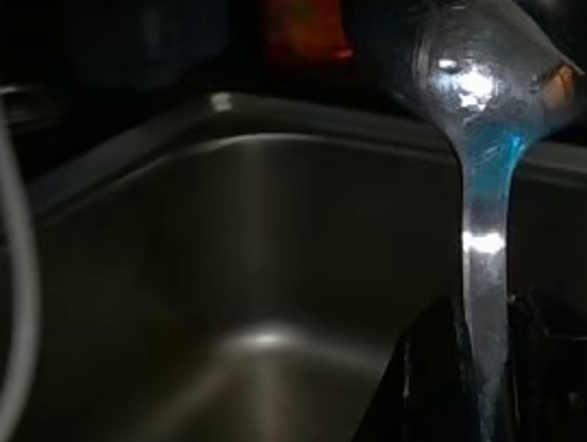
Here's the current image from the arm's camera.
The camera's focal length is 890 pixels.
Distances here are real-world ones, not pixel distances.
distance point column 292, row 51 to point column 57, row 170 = 21 centimeters
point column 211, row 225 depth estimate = 64 centimeters
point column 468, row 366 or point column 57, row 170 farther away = point column 57, row 170
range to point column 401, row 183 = 62 centimeters
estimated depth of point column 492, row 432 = 9 centimeters
